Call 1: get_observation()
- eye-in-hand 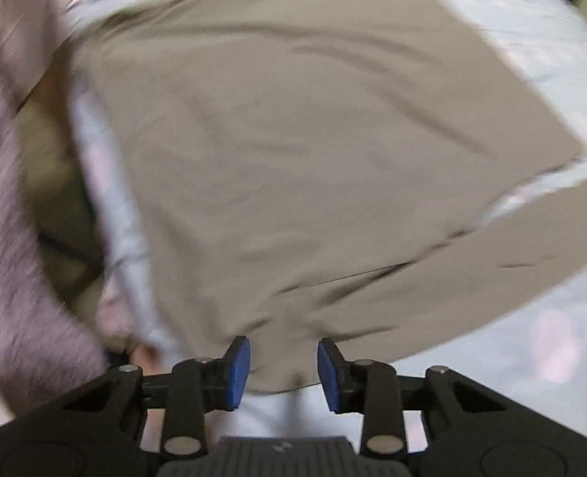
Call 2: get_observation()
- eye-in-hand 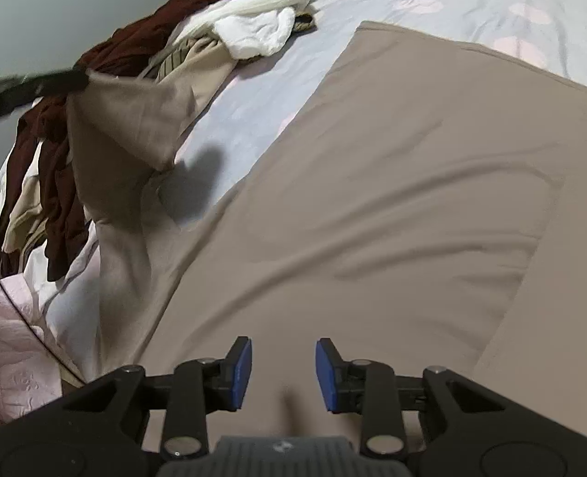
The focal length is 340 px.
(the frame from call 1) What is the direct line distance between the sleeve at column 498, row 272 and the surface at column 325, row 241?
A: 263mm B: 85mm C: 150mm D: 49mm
C
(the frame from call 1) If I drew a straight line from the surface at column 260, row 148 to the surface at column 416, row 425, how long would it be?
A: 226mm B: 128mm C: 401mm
A
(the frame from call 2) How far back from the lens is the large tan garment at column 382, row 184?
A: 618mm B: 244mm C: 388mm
B
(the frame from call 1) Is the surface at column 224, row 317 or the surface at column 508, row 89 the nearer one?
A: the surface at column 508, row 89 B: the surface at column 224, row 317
B
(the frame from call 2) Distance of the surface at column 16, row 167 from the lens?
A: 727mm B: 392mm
B
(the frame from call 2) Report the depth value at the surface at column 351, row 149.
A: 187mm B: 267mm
B
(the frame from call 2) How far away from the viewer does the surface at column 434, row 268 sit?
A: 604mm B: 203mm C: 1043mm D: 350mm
B
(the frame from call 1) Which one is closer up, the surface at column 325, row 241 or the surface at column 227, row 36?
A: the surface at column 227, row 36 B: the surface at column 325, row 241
B
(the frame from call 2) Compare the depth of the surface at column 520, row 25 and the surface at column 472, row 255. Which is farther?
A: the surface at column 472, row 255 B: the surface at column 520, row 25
B
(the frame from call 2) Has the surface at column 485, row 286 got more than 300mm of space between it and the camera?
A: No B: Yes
A
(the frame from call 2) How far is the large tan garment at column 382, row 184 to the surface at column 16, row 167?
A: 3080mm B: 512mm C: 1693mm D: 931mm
B
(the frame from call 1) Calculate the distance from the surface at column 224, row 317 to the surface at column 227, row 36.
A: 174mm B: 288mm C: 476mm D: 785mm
B
